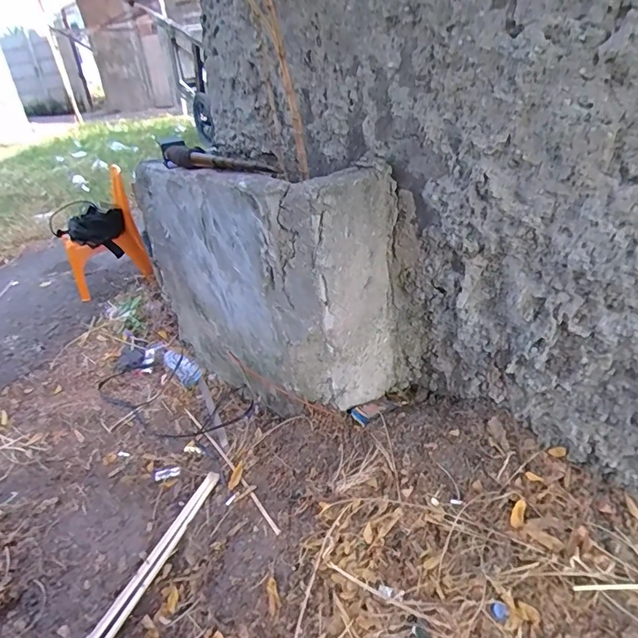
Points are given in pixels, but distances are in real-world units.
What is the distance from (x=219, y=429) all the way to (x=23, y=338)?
2.938 feet

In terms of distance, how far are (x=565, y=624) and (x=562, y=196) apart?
2.186 ft

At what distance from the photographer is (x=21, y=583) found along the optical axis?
921mm

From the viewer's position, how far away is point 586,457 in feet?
2.931

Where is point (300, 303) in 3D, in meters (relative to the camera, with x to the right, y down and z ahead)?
(-0.038, -0.031, 0.948)

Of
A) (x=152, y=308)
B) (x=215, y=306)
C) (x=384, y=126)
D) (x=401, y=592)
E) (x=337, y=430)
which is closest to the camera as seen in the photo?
(x=401, y=592)

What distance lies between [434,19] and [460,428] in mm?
765

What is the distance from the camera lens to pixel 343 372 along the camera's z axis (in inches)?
40.84

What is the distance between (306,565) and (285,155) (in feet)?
2.911

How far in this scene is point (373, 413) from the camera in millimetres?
1068

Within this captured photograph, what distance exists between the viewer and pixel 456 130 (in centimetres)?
82.3

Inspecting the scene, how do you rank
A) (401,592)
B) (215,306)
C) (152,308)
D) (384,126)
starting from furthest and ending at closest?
(152,308), (215,306), (384,126), (401,592)

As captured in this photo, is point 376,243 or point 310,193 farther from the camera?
point 376,243

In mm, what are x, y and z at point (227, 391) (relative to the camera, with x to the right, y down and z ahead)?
(-259, 203, 1319)

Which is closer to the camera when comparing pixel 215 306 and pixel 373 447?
pixel 373 447

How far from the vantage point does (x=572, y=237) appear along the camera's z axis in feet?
2.463

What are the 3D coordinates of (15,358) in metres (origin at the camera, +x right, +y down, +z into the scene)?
(-0.980, 0.128, 1.512)

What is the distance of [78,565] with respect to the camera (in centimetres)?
94.9

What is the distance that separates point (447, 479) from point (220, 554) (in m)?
0.471

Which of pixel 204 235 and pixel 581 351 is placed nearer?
pixel 581 351

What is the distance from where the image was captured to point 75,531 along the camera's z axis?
101.7cm

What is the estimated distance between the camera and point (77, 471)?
1150 millimetres

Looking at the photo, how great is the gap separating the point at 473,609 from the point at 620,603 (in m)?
0.225
